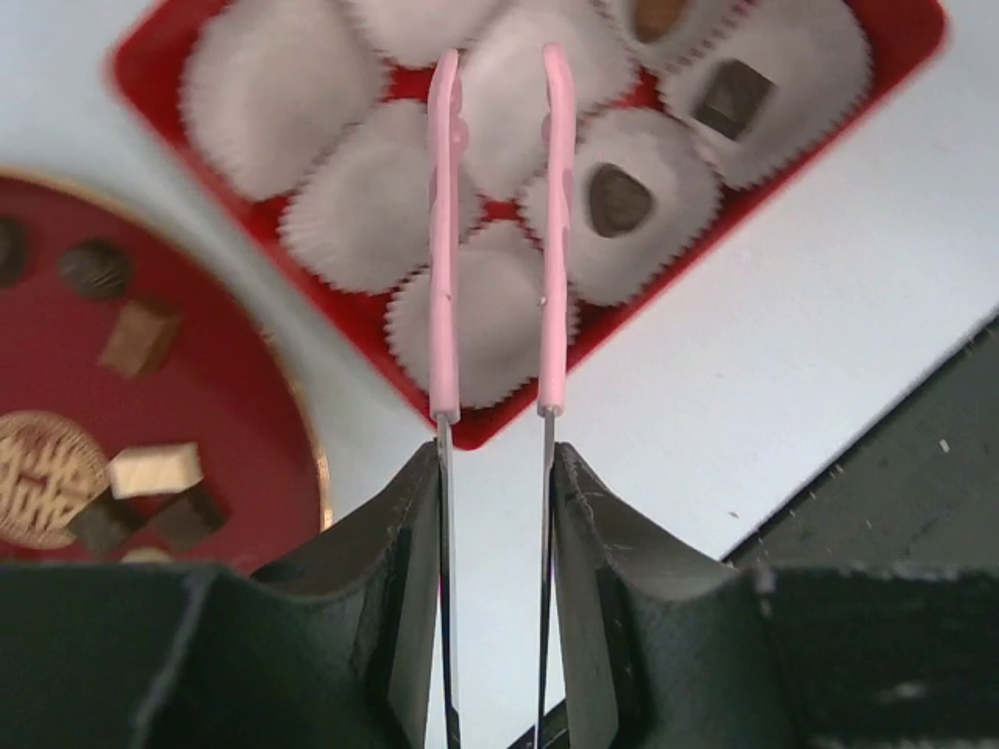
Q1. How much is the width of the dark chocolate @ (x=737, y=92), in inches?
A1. About 1.0 inches.

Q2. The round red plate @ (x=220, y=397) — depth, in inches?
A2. Its depth is about 11.8 inches.

